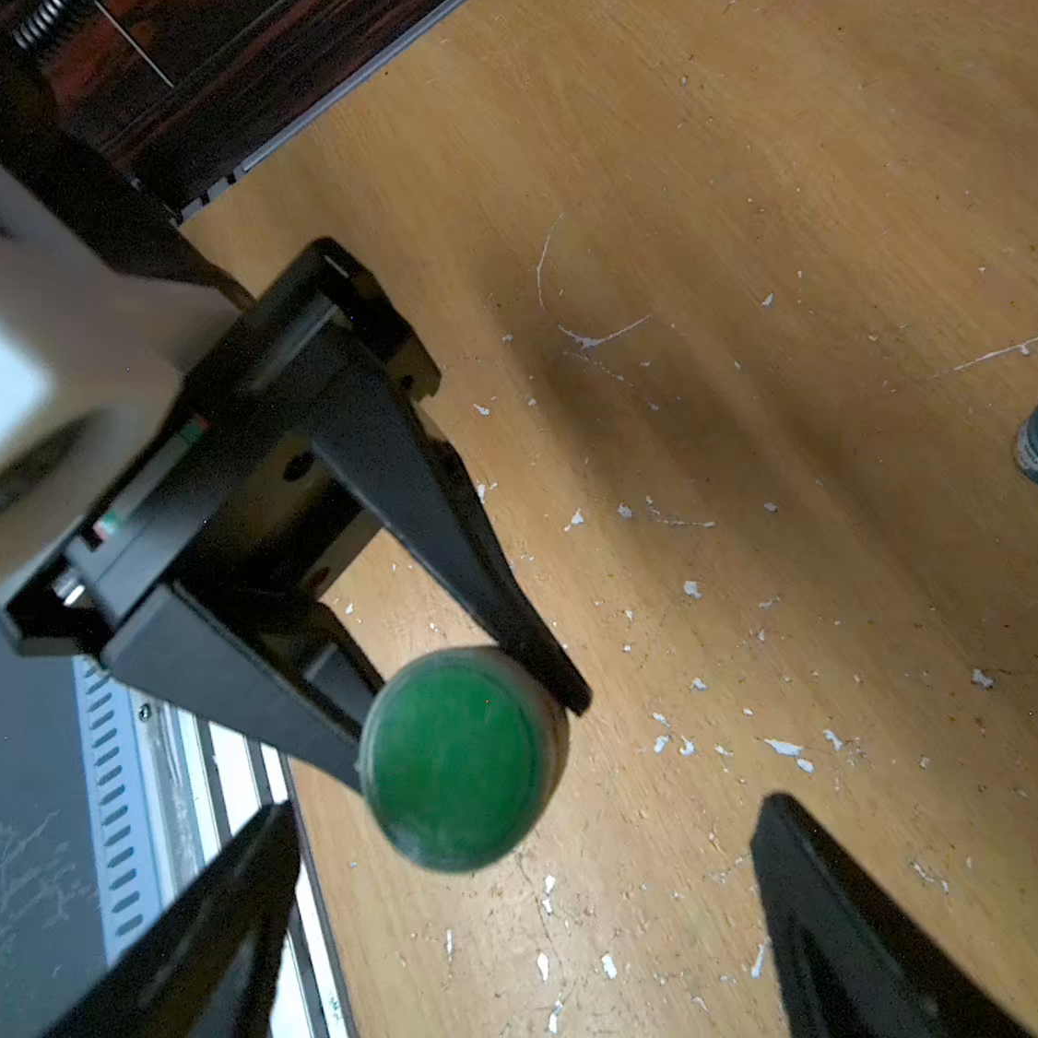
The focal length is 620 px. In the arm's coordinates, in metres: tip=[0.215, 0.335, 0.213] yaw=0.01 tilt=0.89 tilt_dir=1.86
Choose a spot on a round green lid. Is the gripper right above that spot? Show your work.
Round green lid: pixel (457, 761)
Spot straight below the gripper: (659, 777)
Error right in the picture: about -0.008 m
Error up in the picture: about 0.009 m
Picture right, in the arm's axes = (cos(yaw), sin(yaw)) = (cos(0.01), sin(0.01)) = (1.000, 0.010)
Picture up, in the arm's axes = (-sin(yaw), cos(yaw)) = (-0.010, 1.000)
Move = error right * picture right + error up * picture up = -0.008 * (1.000, 0.010) + 0.009 * (-0.010, 1.000) = (-0.008, 0.009) m
Target = tip + move = (0.215, 0.335) + (-0.008, 0.009) = (0.207, 0.344) m
Distance to move = sqrt((-0.008)^2 + 0.009^2) = 0.012 m
Lined up (within 0.02 m)? 0.012 < 0.02, so yes
